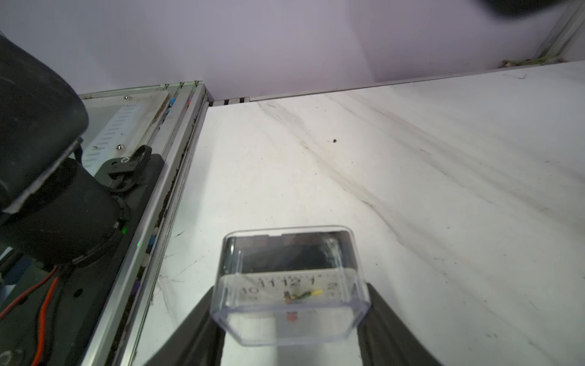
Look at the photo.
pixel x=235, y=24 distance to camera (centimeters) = 35
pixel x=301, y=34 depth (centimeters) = 37
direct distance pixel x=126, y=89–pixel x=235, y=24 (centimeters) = 25
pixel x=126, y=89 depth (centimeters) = 41
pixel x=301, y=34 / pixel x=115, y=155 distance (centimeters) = 35
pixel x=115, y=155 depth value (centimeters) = 27
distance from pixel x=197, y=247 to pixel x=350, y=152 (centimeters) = 19
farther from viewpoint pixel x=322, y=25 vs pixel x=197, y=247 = pixel x=322, y=25
